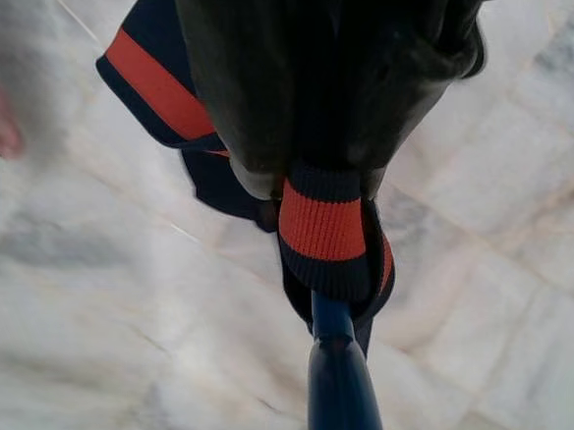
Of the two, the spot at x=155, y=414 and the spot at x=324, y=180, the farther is the spot at x=155, y=414.
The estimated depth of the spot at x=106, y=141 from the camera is 628 millimetres.
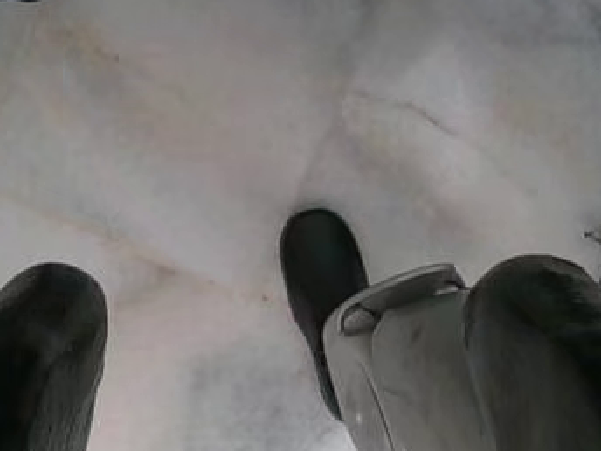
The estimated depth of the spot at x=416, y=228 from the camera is 635 millimetres.
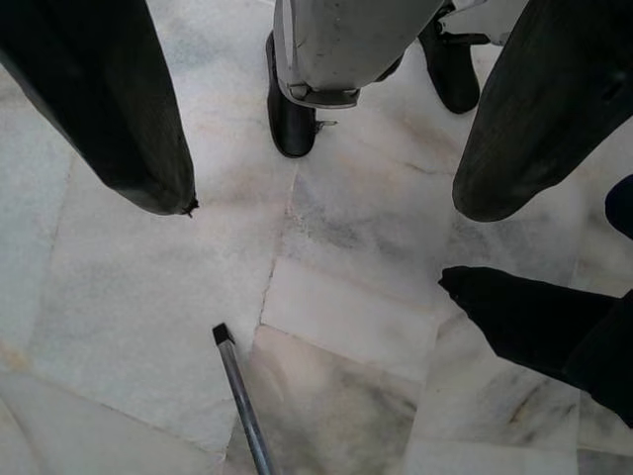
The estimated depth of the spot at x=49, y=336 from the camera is 604 millimetres.
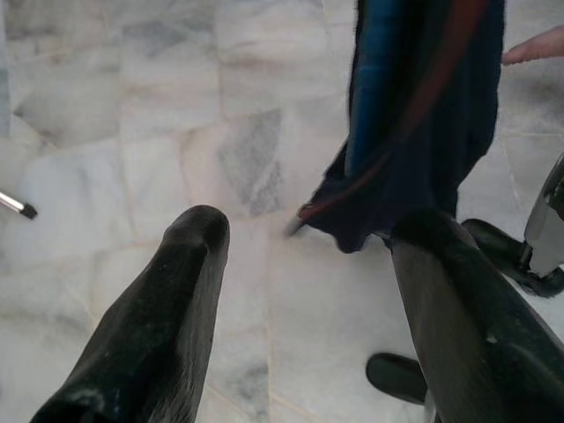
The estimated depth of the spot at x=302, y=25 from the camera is 880 millimetres.
